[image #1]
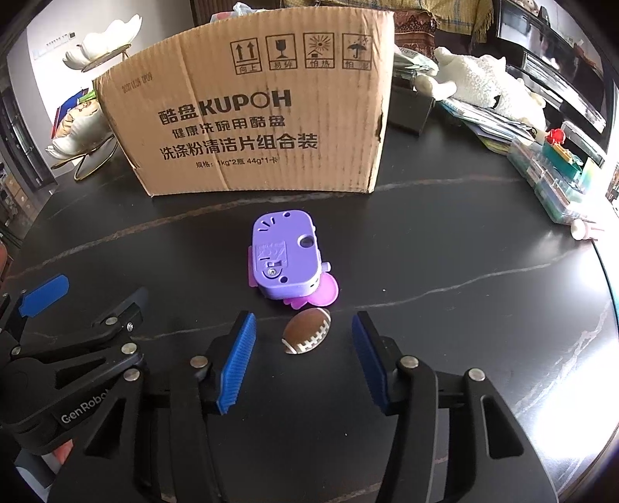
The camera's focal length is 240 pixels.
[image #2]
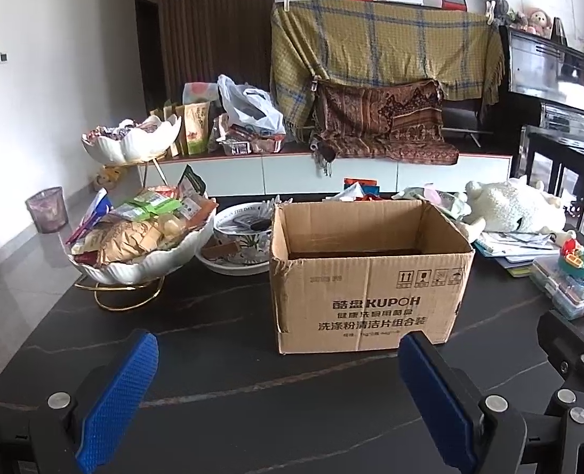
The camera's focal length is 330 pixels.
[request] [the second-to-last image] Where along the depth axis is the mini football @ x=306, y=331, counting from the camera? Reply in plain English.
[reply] The mini football @ x=306, y=331 sits about 12.1 cm away.
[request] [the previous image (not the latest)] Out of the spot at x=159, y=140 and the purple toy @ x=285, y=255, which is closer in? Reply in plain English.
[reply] The purple toy @ x=285, y=255 is in front.
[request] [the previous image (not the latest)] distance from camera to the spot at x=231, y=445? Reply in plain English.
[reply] 9.8 cm, roughly.
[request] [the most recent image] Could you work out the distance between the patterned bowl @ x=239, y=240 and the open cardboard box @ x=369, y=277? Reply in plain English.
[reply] Straight line: 29.3 cm.
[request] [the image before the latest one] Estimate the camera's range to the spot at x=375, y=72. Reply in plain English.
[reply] 10.8 cm, roughly.
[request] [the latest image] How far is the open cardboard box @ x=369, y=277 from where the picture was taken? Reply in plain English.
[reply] Close to 35.2 cm.
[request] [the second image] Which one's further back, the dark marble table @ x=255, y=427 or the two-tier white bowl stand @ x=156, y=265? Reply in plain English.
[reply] The two-tier white bowl stand sits farther back.
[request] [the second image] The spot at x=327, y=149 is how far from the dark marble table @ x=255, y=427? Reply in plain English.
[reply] They're about 136.9 cm apart.
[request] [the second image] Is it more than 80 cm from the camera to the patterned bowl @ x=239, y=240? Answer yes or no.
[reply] no
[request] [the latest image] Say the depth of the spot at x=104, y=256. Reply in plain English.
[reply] About 44.0 cm.
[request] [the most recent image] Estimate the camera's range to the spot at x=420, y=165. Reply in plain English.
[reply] It's about 150.6 cm away.
